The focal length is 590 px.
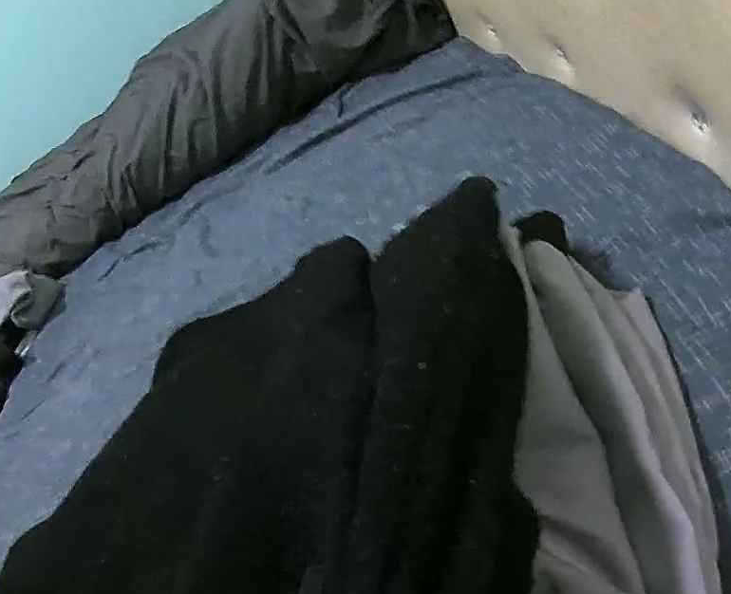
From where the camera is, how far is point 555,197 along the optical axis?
0.372 m

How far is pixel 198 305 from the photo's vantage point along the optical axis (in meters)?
0.573

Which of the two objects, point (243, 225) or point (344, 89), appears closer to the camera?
point (243, 225)

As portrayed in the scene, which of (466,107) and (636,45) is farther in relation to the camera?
(466,107)

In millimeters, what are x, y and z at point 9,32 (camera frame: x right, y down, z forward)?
(-730, -609, 979)

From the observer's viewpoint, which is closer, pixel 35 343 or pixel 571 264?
pixel 571 264

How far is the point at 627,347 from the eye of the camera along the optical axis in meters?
0.218

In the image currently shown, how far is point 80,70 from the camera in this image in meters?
1.060

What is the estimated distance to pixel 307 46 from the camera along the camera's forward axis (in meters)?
0.786

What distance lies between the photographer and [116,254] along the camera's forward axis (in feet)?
2.863

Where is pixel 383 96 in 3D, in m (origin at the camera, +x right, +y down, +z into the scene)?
(0.021, -0.266, 0.734)

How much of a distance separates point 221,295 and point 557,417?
434mm

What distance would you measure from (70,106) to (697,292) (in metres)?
1.223

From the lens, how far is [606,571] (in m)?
0.135

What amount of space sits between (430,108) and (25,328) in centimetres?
67.6

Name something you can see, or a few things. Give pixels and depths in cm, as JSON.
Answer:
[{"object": "dark grey rolled quilt", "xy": [216, 90], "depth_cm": 82.9}, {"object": "grey folded garment", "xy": [615, 470], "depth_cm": 16.9}]

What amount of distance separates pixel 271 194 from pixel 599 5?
44.9cm

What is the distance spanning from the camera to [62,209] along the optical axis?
2.972ft
